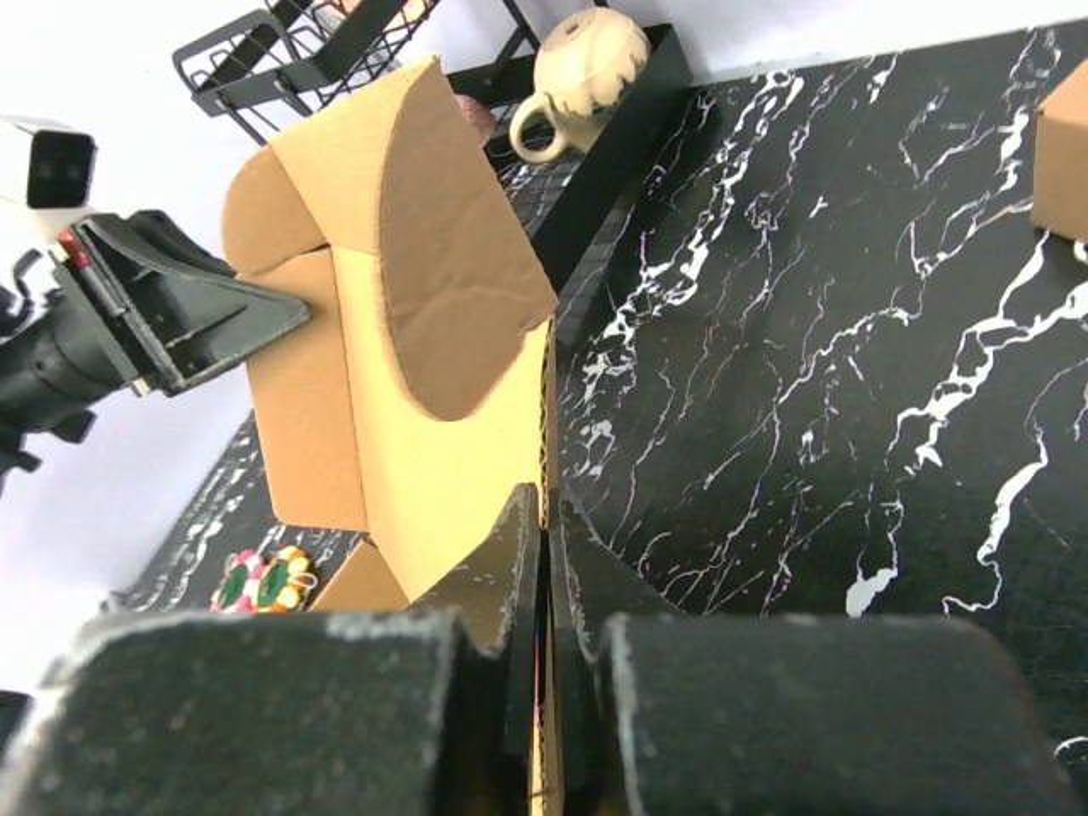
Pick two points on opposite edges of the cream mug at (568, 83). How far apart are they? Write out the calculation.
True span ≈ 7.6 cm
Endpoints: (536, 62), (611, 111)
Span in pixels = √((611 − 536)² + (111 − 62)²) = 90 px
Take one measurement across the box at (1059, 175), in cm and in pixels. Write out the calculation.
True span ≈ 6.7 cm
Endpoints: (1059, 85), (1059, 235)
Span in pixels = 235 − 85 = 150 px
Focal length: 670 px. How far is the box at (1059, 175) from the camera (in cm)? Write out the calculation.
Depth = focal length × true span / span in pixels = 670 × 6.7 / 150 = 29.9 cm
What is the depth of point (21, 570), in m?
0.724
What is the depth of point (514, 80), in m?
0.691
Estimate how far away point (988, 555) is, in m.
0.266
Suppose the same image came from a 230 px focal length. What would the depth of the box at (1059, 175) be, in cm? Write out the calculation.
Depth = focal length × true span / span in pixels = 230 × 6.7 / 150 = 10.3 cm
